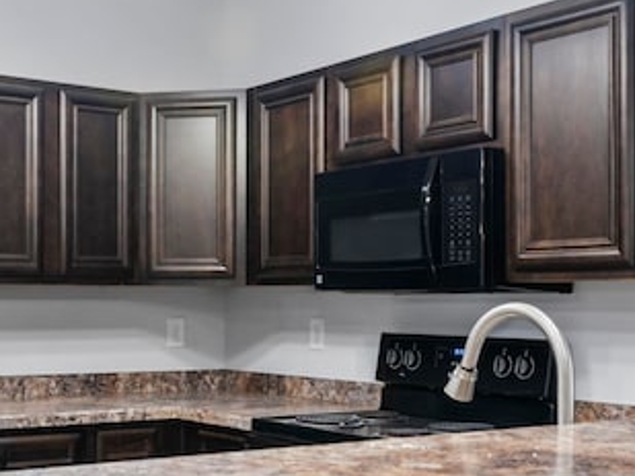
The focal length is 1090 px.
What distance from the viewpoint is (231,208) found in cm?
394

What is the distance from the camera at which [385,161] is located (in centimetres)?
337

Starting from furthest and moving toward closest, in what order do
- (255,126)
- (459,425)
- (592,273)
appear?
(255,126)
(459,425)
(592,273)

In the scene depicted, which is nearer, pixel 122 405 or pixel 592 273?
pixel 592 273

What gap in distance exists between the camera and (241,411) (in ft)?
11.9

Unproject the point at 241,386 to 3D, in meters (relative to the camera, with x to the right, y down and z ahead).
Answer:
(-0.31, 0.60, 4.41)

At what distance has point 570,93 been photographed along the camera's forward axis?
2.83 meters

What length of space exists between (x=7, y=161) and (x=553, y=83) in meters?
1.81

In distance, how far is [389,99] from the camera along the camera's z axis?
3353mm

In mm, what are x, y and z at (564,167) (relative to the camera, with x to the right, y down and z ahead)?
(625, -183, 2838)

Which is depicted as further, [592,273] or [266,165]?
[266,165]

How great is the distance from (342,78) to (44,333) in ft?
4.89

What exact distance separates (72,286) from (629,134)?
7.13 feet

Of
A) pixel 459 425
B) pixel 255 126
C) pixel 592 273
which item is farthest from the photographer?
pixel 255 126

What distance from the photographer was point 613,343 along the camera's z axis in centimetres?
308

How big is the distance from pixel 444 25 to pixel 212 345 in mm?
1700

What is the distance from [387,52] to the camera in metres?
3.36

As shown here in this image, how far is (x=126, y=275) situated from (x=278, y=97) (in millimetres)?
845

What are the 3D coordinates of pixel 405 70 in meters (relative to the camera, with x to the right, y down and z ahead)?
(0.26, -0.50, 3.29)

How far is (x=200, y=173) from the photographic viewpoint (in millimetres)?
3935

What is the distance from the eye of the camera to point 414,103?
10.7 ft

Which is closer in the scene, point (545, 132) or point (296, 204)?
point (545, 132)

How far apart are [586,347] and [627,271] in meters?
0.51
